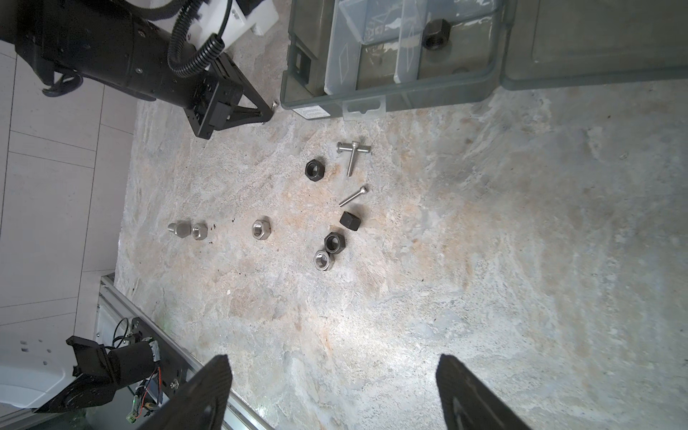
If y increases upward from the bottom of the image, is the y of the thin screw seen at (364, 190) minus the y of the black nut seen at (435, 33) positive or negative? Format: JSON
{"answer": "negative"}
A vertical line sweeps across the photo from right to left. Which does it reach last, the silver nut seen at (261, 230) or the black nut seen at (435, 33)? Format: JSON
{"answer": "the silver nut"}
Towing the black nut seen at (435, 33) and the silver nut seen at (261, 230) away from the lens together, is the black nut seen at (435, 33) the trailing one? Format: JSON
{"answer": "yes"}
In the picture, if the silver nut seen at (261, 230) slid a little to the left, would the sideways gap between the silver nut seen at (261, 230) and the black nut seen at (435, 33) widen? Format: JSON
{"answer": "yes"}
